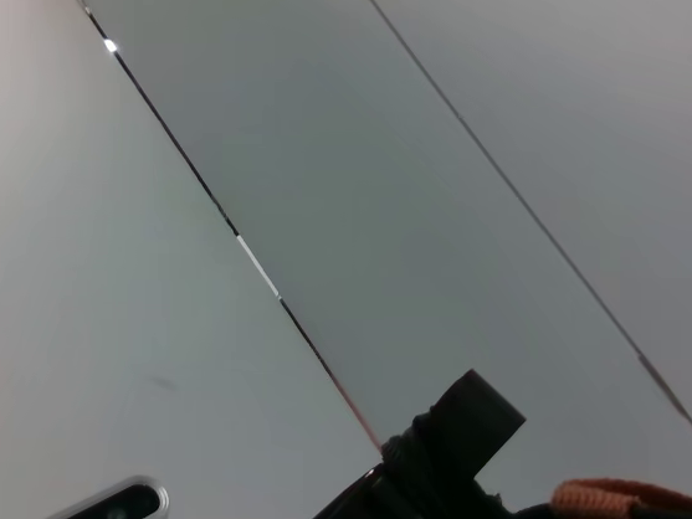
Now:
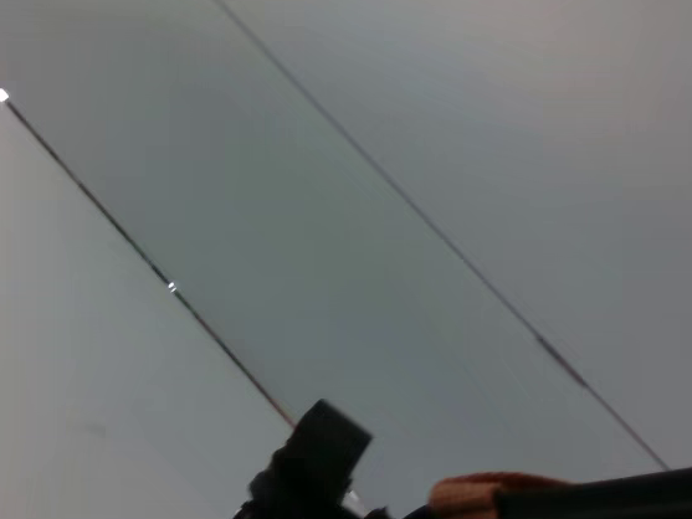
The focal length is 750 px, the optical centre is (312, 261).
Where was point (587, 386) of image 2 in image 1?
[686, 415]
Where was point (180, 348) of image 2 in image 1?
[253, 317]
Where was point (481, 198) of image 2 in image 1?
[602, 199]
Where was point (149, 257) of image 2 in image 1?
[234, 222]
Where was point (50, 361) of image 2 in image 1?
[126, 312]
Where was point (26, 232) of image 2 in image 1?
[118, 182]
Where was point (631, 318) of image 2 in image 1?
out of view
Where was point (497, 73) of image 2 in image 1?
[644, 67]
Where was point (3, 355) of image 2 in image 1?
[82, 299]
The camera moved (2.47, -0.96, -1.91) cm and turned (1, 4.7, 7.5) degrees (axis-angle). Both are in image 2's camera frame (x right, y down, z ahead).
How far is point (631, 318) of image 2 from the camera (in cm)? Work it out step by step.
Same point in image 1: out of view, so can't triangulate
Depth ≈ 53.2 cm
